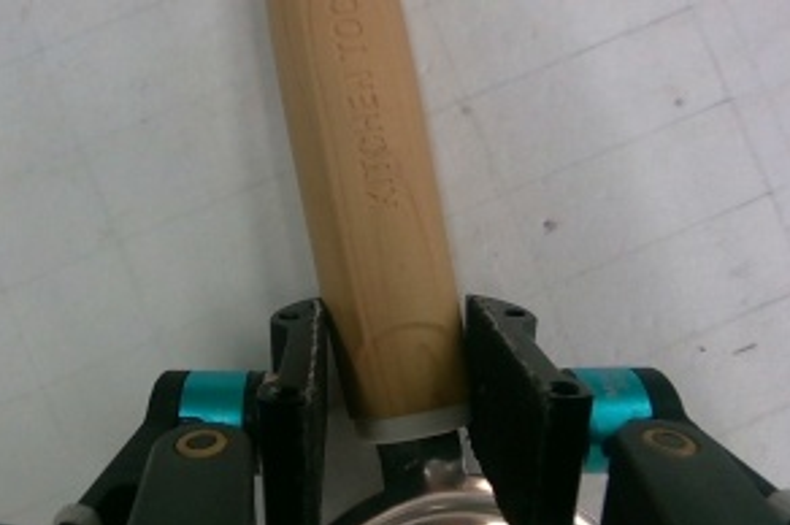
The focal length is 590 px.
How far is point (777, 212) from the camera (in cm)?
11.3
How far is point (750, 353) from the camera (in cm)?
11.3
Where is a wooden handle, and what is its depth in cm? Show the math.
Location: (350, 87)
Edge pixels: (310, 225), (440, 200)
Size in the image = sqrt((440 - 310)**2 + (225 - 200)**2) = 132 px
Actual size ~ 2.0 cm
Depth = focal length * actual size / size in the image = 590 * 2.0 / 132 = 8.9 cm
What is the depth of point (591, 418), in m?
0.066
